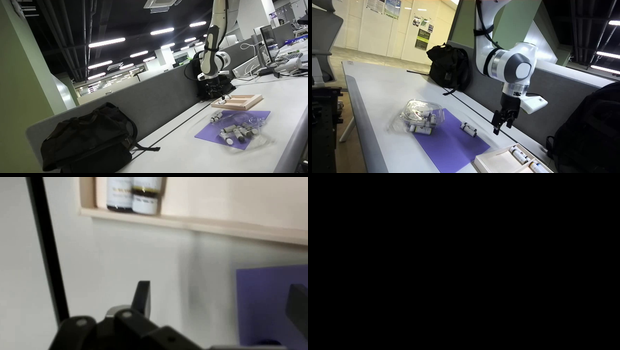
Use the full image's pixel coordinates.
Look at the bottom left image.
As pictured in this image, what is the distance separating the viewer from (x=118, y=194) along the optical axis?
0.23 meters

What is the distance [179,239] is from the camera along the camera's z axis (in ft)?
0.81

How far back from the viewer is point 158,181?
0.22m

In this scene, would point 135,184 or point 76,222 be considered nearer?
point 135,184

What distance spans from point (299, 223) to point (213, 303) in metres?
0.11

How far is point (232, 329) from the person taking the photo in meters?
0.26

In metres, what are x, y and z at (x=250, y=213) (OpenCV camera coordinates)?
(0.087, -0.045, 0.226)

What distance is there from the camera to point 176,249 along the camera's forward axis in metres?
0.25

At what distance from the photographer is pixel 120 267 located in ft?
0.89

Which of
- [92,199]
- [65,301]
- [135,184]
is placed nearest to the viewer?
[135,184]

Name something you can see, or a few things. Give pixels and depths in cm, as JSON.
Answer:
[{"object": "wooden box", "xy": [261, 181], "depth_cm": 21.6}]

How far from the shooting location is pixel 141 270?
26.6 cm

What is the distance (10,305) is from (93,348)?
25.4 cm

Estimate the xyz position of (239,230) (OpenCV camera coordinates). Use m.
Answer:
(0.076, -0.029, 0.222)

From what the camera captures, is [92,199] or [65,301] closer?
[92,199]

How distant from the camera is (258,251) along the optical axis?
23.3 centimetres

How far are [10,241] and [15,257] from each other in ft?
0.06

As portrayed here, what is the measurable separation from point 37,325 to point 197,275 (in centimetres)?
20.1
